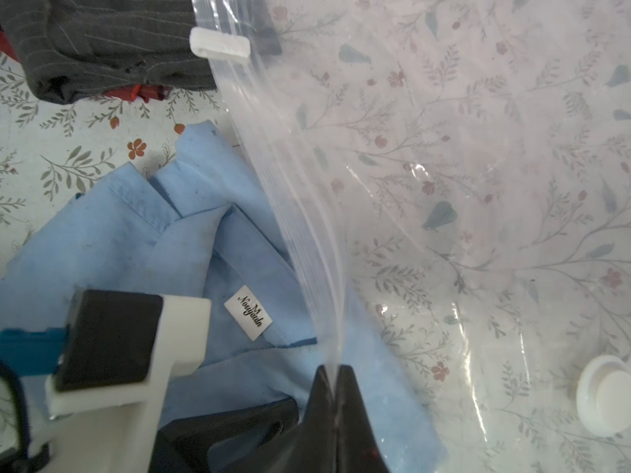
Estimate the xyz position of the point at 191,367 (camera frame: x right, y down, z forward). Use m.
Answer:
(-0.050, 0.049, 0.112)

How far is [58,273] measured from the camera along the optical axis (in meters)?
0.182

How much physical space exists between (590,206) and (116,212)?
37.6 cm

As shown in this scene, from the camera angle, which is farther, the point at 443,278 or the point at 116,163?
the point at 116,163

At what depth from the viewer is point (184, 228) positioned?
182mm

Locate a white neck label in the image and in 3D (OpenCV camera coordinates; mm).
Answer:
[248,318], at (-42, 49, 175)

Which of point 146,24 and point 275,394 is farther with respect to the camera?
point 146,24

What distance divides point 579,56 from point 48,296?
1.558ft

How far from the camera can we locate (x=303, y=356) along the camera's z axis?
166 millimetres

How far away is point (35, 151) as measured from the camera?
242 mm

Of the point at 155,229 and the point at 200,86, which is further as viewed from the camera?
the point at 200,86

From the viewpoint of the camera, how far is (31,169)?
0.239 metres

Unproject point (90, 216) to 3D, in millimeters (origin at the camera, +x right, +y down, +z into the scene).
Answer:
(-147, -12, 186)

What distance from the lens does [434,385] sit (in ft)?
0.653

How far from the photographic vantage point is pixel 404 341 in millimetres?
205

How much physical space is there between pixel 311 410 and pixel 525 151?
0.270 m

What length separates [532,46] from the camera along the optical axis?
24.2 cm

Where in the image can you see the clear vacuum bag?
(492, 205)

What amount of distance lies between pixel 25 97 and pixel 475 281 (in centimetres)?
41.6
